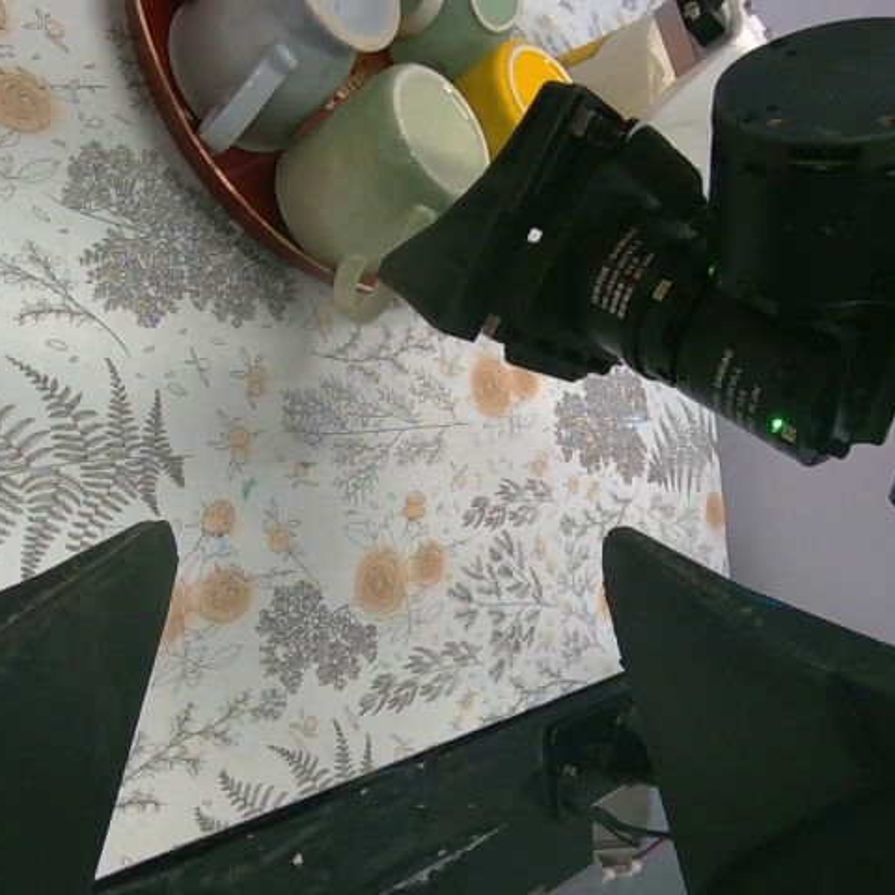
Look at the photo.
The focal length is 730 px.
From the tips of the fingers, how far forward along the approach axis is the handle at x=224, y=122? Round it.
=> 0.26 meters
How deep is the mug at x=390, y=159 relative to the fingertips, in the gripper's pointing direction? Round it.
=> 0.25 meters
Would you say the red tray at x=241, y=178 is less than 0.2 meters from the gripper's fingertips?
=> No
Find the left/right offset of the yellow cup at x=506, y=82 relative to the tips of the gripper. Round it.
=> Right 0.06 meters
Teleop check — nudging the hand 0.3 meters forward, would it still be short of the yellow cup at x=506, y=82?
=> Yes
